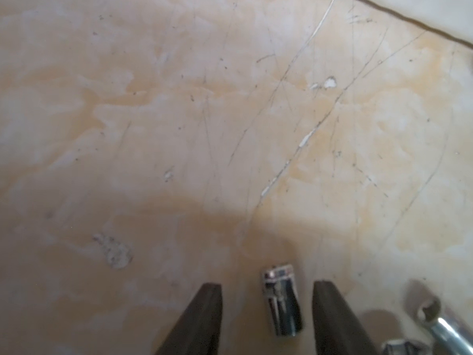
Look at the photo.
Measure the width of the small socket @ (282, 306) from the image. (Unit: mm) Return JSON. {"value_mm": 11}
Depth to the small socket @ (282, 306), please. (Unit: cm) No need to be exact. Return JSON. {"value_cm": 10}
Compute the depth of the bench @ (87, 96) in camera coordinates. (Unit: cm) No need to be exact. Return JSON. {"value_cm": 12}
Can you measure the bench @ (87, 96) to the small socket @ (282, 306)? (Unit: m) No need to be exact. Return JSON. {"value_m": 0.12}
